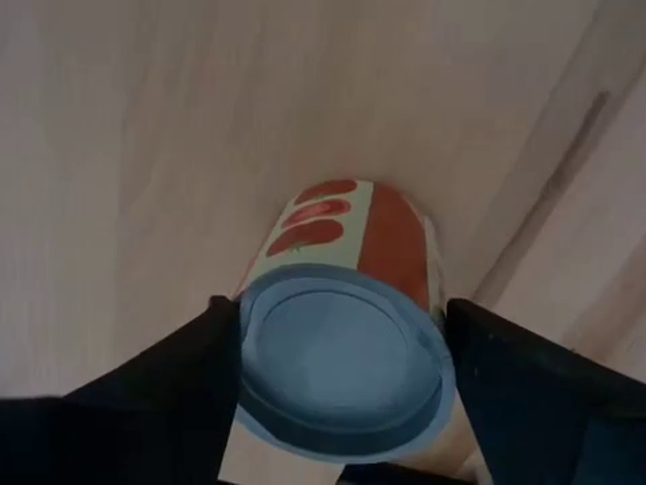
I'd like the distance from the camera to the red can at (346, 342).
I'd estimate 4.3 in.
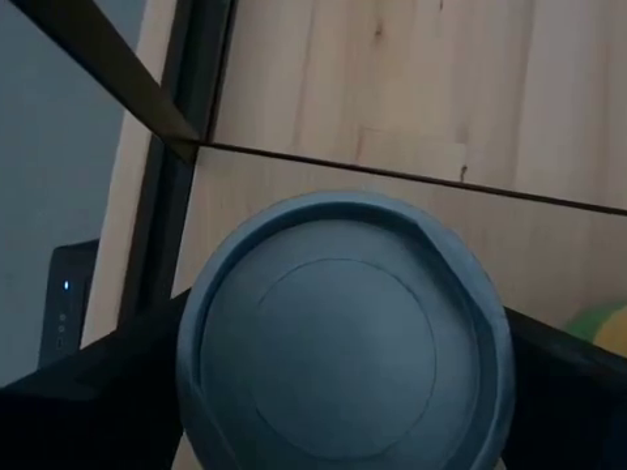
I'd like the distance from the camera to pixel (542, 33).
I'd estimate 7.3 in.
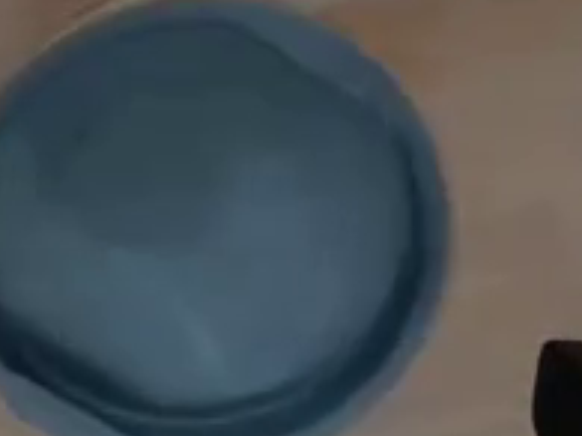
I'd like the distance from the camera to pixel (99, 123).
I'd estimate 4.9 in.
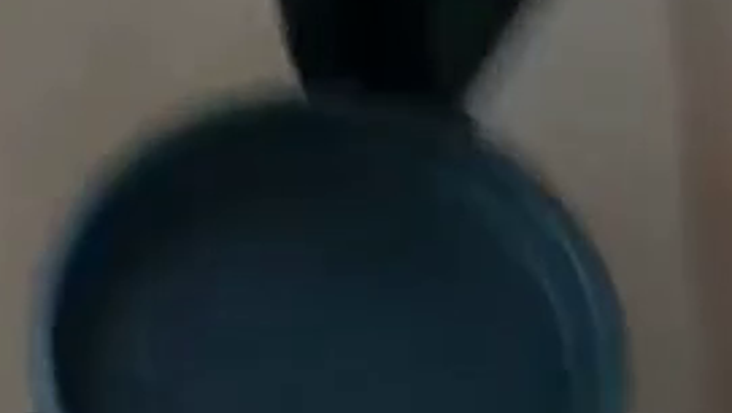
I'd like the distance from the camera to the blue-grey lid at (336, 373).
I'd estimate 3.8 in.
